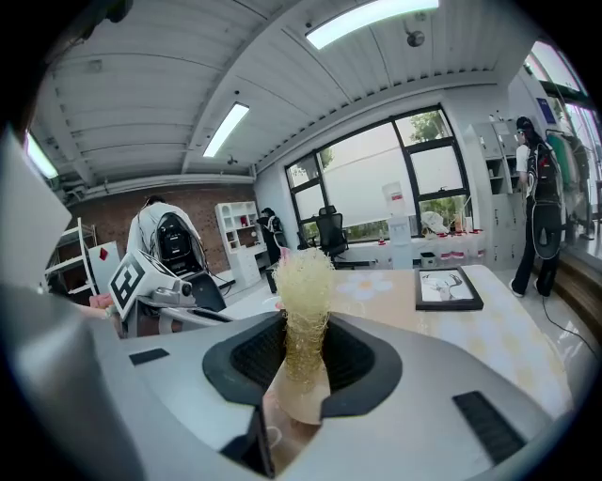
(1) Which is more close to camera, the point at (x=411, y=177) or the point at (x=208, y=174)?
Solution: the point at (x=411, y=177)
(2) Roughly how far is the point at (x=385, y=314) from the scrubber seen at (x=303, y=300) in the actual scene?
Solution: about 0.30 m
